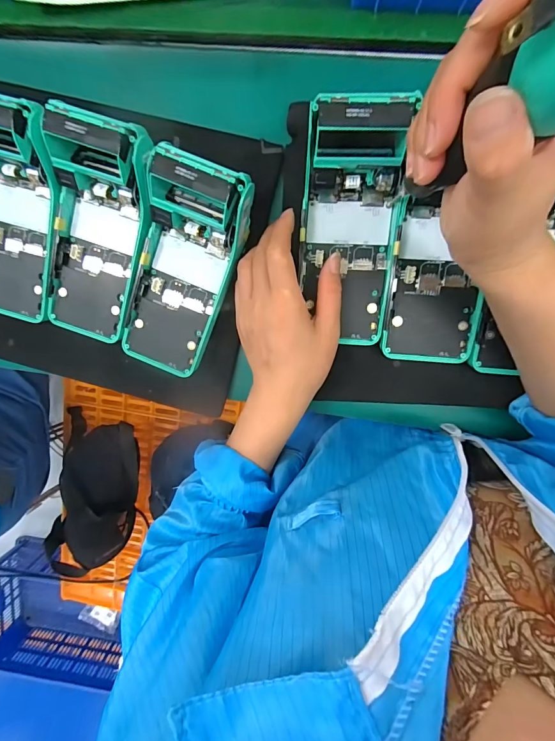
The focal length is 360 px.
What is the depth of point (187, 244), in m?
0.261
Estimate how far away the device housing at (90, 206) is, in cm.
29.5
